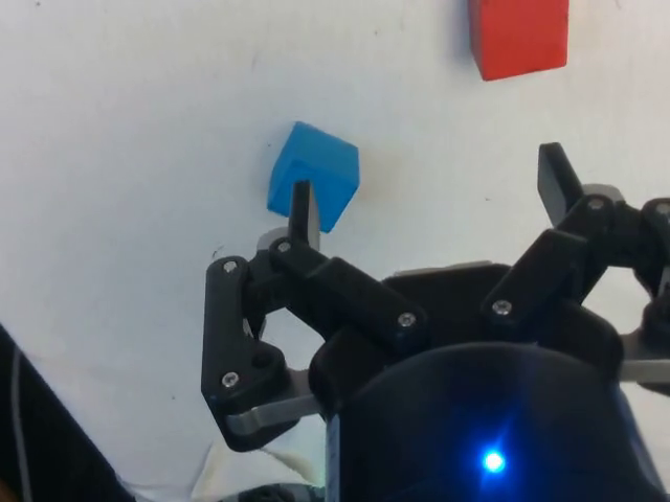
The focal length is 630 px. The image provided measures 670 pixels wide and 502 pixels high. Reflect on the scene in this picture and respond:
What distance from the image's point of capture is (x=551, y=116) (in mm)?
452

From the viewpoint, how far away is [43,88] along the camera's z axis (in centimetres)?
44.0

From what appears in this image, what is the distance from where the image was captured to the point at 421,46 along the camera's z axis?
418 millimetres

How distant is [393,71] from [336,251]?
0.16 metres

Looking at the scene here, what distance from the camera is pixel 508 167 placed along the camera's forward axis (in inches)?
18.90

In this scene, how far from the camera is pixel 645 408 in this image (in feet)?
2.21

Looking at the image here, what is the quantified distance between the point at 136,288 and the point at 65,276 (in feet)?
0.20

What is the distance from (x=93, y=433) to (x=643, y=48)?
64.8 centimetres

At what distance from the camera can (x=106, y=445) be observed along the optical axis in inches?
28.85

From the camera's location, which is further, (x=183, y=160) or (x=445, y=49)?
(x=183, y=160)

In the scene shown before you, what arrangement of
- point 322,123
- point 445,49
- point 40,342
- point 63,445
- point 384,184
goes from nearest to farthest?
1. point 445,49
2. point 322,123
3. point 384,184
4. point 40,342
5. point 63,445

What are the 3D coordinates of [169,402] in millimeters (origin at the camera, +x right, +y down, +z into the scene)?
(-178, 148, 677)

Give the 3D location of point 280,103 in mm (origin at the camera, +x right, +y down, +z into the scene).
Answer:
(-40, -111, 445)

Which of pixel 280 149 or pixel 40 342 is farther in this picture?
pixel 40 342

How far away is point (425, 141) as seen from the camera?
0.47m

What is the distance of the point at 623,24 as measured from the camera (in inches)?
16.07

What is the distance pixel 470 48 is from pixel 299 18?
0.11 metres
